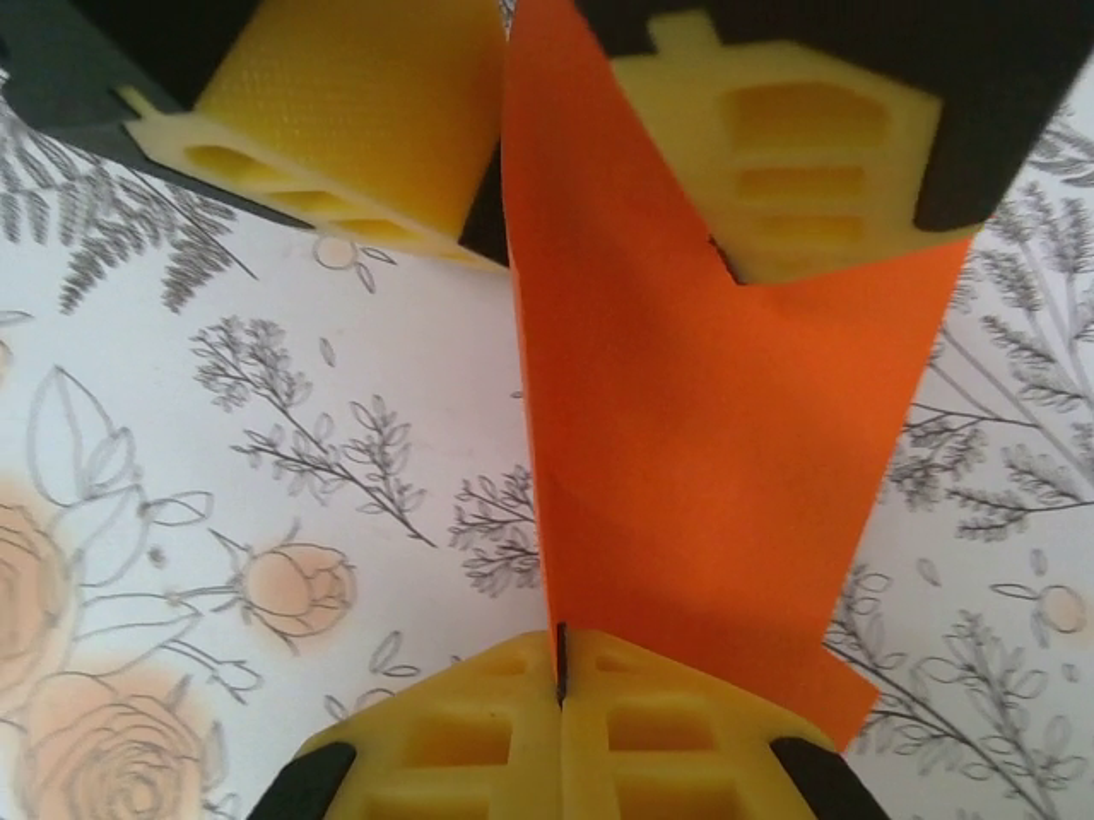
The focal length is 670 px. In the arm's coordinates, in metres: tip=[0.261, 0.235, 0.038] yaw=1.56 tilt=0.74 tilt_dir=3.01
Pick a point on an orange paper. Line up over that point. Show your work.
Orange paper: pixel (715, 417)
Going straight down, the gripper lands at: (543, 653)
Error right in the picture: about 0.032 m
Error up in the picture: about 0.040 m
Picture right, in the arm's axes = (cos(yaw), sin(yaw)) = (cos(1.56), sin(1.56)) = (0.011, 1.000)
Picture up, in the arm's axes = (-sin(yaw), cos(yaw)) = (-1.000, 0.011)
Move = error right * picture right + error up * picture up = 0.032 * (0.011, 1.000) + 0.040 * (-1.000, 0.011) = (-0.040, 0.032) m
Goal = tip + move = (0.261, 0.235) + (-0.040, 0.032) = (0.221, 0.267) m
Length of the move = sqrt((-0.040)^2 + 0.032^2) = 0.051 m
Lined up already (within 0.02 m)? 0.051 >= 0.02, so no
